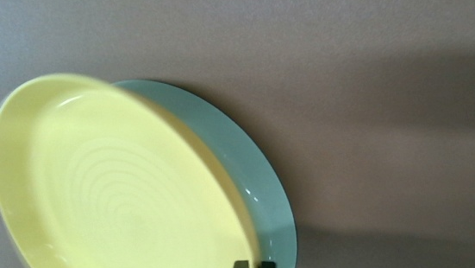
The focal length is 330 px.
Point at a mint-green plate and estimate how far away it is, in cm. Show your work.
Position in the image: (251, 178)
Opposite edges: (160, 82), (296, 256)
Apparent span = √((296 - 160)² + (256 - 82)²) = 221 px
Physical span ≈ 12.0 cm
Distance = focal length · physical span / apparent span = 330 · 12.0 / 221 = 17.9 cm
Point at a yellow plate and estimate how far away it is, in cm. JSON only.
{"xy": [121, 213], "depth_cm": 20.3}
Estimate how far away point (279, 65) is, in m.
0.153
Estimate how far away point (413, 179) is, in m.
0.146
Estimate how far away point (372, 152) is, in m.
0.151
